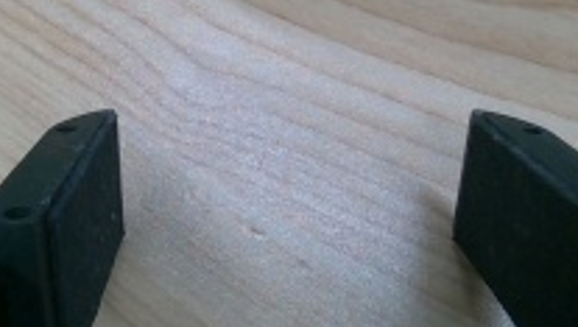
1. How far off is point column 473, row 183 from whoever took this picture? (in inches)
3.6 in
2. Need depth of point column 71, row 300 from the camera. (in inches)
2.7 in
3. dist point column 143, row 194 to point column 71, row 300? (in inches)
1.6 in
